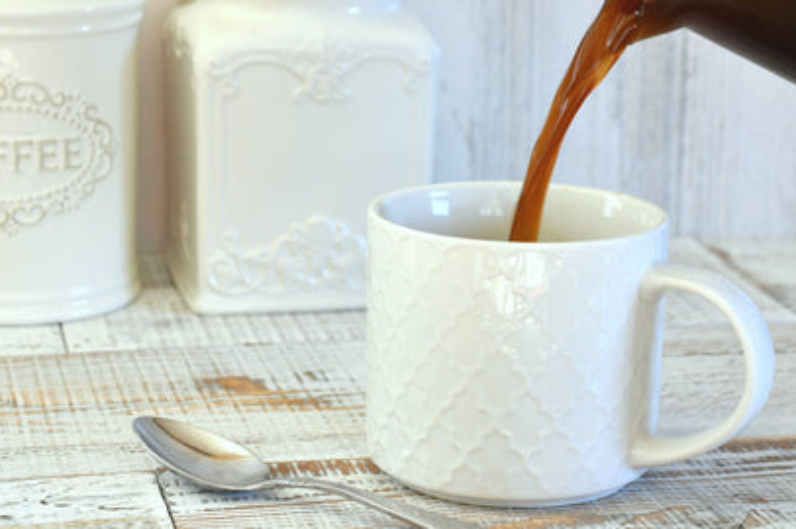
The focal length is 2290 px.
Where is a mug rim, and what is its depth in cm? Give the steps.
Location: (516, 185)
Opposite edges: (367, 208), (665, 220)
Size in pixels = √((665 - 367)² + (220 - 208)²) = 298 px
Real size ≈ 10.1 cm
Distance from the camera = focal length × real size / size in pixels = 2290 × 10.1 / 298 = 77.6 cm
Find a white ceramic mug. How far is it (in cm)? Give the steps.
Location: (528, 343)
Opposite edges: (367, 328), (771, 371)
Size in pixels = √((771 - 367)² + (371 - 328)²) = 406 px
Real size ≈ 13.2 cm
Distance from the camera = focal length × real size / size in pixels = 2290 × 13.2 / 406 = 74.5 cm
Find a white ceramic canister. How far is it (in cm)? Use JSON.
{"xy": [291, 112], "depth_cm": 93.4}
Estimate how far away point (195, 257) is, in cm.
94.8
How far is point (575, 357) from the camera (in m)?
0.74
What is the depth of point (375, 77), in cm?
94.1
